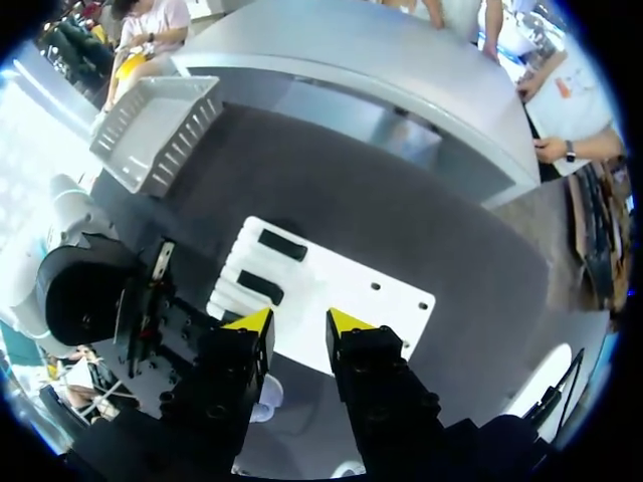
(1) Say how far pixel (172, 376) is from pixel (457, 376). [cm]
Solution: It's about 39.3 cm.
(2) Say how far pixel (222, 349) is from pixel (375, 179). [cm]
Solution: It's about 29.1 cm.
(3) Say how far pixel (175, 270) is from pixel (191, 113). [cm]
Solution: It's about 25.4 cm.
(4) From where the camera stands, is pixel (172, 376) or pixel (375, 179) closer?
Solution: pixel (172, 376)
(5) I need to know which of pixel (457, 376) and pixel (240, 107) is farther from the camera.
Solution: Pixel (240, 107), I'd say.
(6) Between pixel (175, 270) and pixel (222, 349), which is nearer the lens?
Solution: That's pixel (222, 349).
